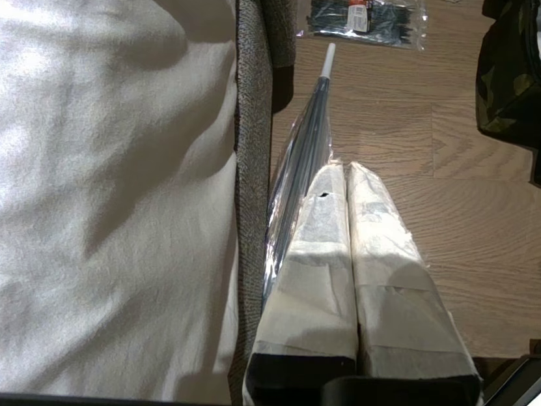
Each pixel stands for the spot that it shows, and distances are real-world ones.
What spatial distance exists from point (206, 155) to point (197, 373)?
0.128 m

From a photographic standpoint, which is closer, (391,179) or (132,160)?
(132,160)

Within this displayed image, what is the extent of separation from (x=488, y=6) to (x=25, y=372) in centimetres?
84.1

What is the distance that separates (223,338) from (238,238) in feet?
0.297

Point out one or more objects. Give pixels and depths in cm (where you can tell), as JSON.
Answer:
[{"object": "clear plastic sleeve", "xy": [304, 146]}, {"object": "wood floor", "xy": [472, 217], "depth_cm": 64.8}]

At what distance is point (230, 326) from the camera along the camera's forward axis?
307 millimetres

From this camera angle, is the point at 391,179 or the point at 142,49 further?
the point at 391,179

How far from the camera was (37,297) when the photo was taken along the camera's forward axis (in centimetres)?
13.6

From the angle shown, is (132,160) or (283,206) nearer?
(132,160)

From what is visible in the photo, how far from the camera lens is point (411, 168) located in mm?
677

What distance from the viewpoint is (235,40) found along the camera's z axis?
0.350 m

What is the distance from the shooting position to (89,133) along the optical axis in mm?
159

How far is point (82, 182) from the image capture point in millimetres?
155

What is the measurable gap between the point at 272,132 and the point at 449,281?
37.7 cm

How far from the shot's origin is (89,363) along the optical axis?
152 mm

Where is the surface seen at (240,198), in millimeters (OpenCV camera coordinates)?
(-25, -4, 367)

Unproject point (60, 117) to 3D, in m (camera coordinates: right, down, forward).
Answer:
(-0.071, -0.029, 0.148)

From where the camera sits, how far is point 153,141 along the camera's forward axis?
202 mm
